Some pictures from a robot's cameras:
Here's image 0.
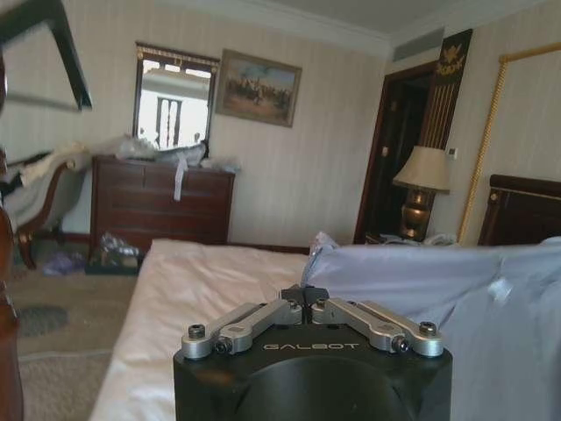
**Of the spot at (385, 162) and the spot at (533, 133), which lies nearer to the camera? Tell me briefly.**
That's the spot at (533, 133).

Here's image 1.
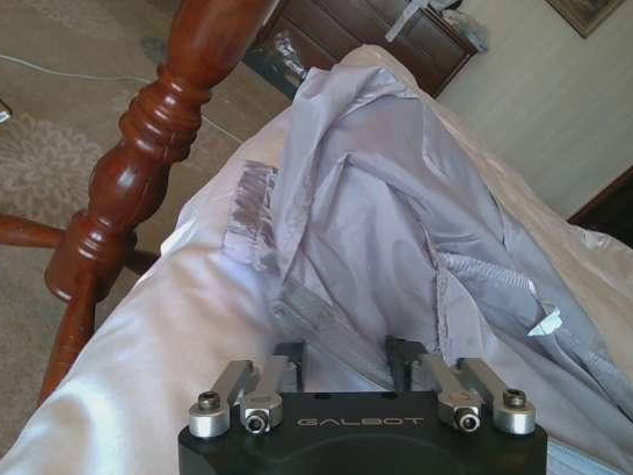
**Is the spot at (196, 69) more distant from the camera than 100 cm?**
No.

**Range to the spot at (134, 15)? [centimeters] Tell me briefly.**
Estimated at 220 cm.

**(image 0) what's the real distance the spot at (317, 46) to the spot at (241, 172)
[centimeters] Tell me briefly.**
approx 153 cm

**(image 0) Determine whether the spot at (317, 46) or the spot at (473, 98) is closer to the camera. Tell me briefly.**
That would be the spot at (473, 98).

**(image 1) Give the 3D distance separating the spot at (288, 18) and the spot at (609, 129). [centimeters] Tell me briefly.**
I'd say 248 cm.

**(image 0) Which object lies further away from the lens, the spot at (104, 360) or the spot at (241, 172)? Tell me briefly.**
Farther: the spot at (241, 172)

